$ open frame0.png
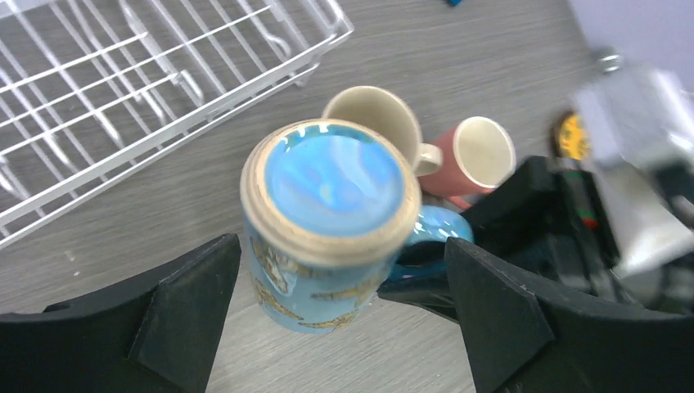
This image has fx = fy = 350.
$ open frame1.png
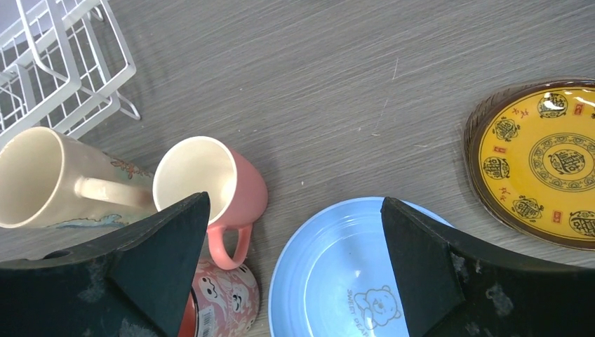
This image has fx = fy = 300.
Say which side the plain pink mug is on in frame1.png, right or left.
left

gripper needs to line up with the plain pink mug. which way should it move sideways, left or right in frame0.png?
right

